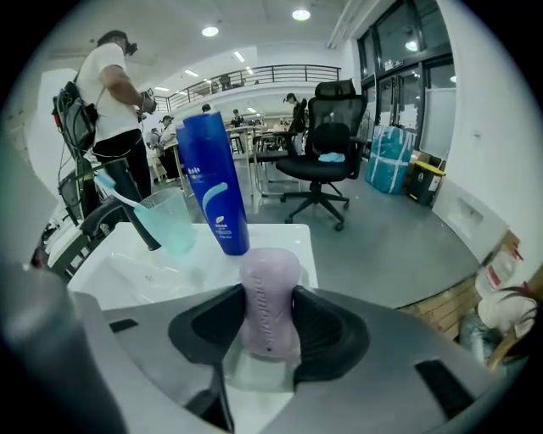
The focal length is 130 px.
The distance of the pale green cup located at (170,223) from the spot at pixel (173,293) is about 3.7 inches.
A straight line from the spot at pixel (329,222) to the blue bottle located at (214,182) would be 39.2 inches long.
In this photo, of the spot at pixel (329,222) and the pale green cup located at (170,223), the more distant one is the spot at pixel (329,222).
